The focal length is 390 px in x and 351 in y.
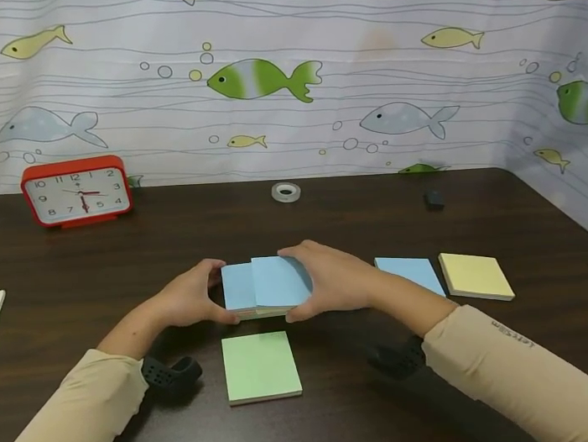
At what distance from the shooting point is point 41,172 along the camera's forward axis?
537 millimetres

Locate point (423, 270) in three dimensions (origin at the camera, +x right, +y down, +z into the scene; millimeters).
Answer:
(177, 76, 562)

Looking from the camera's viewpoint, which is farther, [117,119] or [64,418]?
[117,119]

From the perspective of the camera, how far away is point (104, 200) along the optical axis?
59.6cm

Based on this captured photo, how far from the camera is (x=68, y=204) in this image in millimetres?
573

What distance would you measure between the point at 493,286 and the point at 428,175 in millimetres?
329

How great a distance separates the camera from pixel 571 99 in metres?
0.660

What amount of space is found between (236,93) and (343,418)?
1.615 ft

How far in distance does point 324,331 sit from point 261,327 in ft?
0.249

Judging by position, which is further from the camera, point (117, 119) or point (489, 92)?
point (489, 92)

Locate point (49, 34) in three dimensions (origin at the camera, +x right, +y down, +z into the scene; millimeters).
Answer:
(-318, -269, 470)

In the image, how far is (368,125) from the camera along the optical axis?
695 mm

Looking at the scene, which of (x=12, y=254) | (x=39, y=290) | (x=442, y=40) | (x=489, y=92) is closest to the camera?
(x=39, y=290)

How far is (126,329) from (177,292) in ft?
0.224

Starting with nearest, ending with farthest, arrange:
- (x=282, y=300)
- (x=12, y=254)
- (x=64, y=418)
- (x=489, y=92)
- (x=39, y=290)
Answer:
(x=64, y=418), (x=282, y=300), (x=39, y=290), (x=12, y=254), (x=489, y=92)

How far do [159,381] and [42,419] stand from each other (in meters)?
0.099

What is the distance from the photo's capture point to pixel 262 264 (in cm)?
45.6

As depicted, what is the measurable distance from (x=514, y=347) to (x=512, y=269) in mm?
277

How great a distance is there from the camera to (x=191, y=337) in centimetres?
47.6

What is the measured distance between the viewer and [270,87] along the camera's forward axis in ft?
1.960

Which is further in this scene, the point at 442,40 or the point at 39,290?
the point at 442,40

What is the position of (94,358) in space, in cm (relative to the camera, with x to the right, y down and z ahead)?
(-18.3, 14.0, 34.1)

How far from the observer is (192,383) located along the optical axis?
0.388 metres
